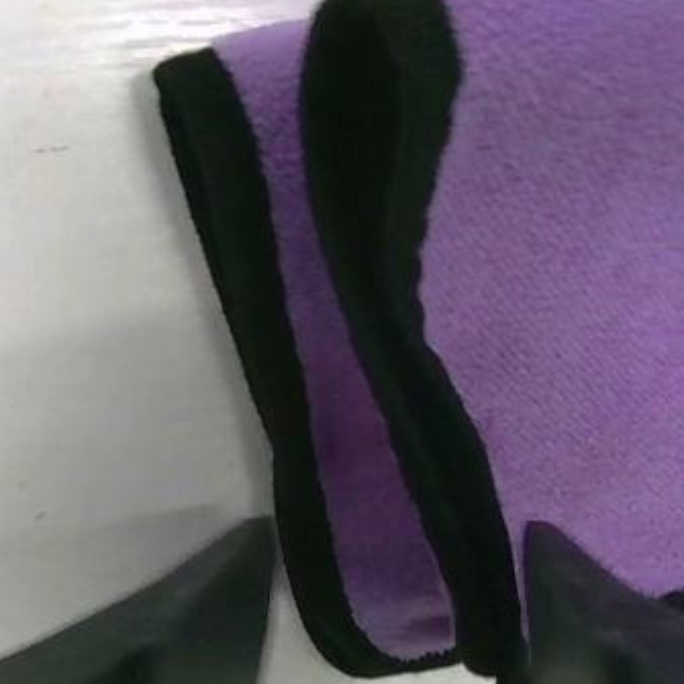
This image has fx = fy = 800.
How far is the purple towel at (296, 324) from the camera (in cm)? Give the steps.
True size ≈ 12.3 cm
Edge pixels: (226, 38), (383, 672)
Apparent size = √((383 − 226)² + (672 − 38)²) = 653 px
Distance from the camera = focal length × true size / apparent size = 800 × 12.3 / 653 = 15.1 cm
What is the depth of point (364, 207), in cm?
12.5
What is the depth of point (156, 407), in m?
0.143
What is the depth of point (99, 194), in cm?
12.9
